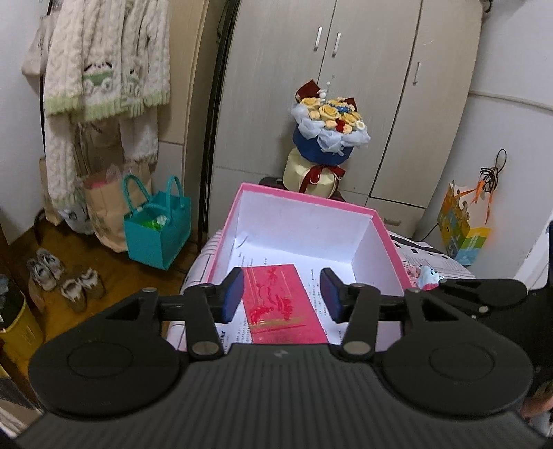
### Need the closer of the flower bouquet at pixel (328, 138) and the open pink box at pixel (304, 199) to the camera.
open pink box

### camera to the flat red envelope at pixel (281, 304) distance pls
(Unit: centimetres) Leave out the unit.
32.4

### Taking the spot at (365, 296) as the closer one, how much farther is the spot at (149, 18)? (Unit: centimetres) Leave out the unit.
57.3

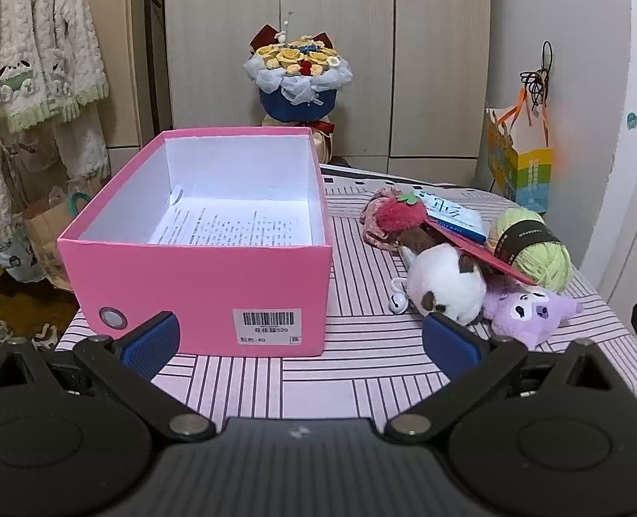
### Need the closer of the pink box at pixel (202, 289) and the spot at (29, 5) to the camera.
pink box at pixel (202, 289)

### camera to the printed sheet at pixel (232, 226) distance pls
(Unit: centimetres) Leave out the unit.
47.2

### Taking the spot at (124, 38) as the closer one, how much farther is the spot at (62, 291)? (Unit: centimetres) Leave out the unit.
30.3

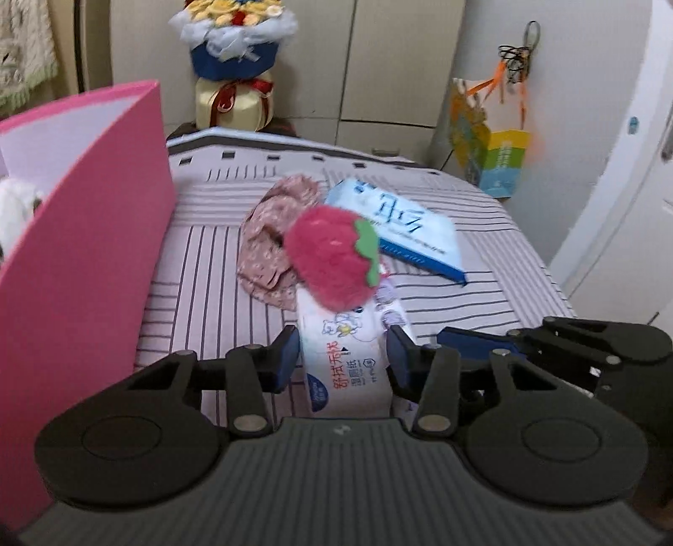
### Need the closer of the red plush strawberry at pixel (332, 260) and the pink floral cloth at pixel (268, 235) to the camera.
red plush strawberry

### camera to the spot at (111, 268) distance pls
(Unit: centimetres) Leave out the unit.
12.8

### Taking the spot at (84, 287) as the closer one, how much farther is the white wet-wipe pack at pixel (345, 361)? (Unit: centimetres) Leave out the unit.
5.6

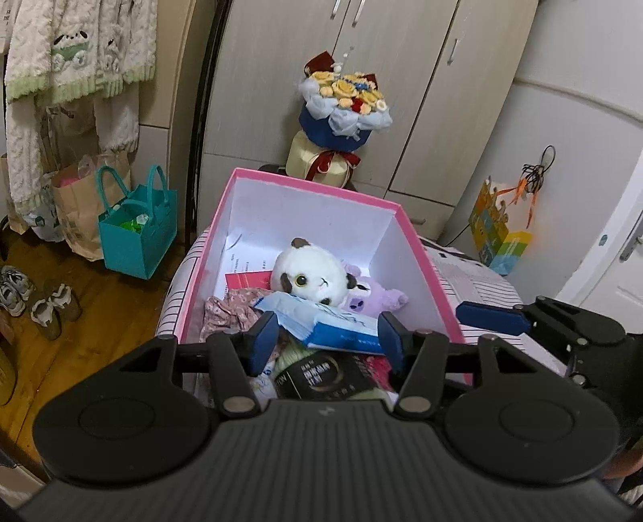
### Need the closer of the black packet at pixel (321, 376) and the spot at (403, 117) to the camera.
black packet at pixel (321, 376)

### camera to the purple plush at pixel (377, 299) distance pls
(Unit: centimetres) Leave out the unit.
31.8

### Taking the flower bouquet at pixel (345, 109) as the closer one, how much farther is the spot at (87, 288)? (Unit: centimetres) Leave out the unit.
23.4

